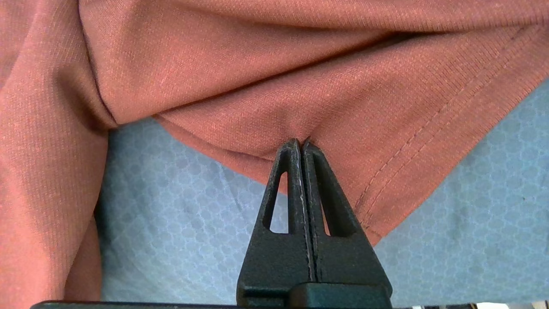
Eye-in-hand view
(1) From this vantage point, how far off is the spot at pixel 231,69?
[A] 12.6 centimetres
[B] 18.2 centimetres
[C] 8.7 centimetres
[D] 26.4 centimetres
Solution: [A] 12.6 centimetres
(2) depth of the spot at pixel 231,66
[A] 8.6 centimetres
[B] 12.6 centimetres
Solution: [B] 12.6 centimetres
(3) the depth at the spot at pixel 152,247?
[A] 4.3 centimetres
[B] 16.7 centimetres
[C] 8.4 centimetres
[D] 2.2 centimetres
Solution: [B] 16.7 centimetres
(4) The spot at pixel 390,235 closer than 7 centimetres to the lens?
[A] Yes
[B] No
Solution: [B] No
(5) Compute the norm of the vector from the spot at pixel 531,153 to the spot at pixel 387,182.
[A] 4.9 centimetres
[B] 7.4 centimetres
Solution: [B] 7.4 centimetres
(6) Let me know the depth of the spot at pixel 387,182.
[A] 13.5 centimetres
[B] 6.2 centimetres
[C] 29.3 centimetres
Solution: [A] 13.5 centimetres
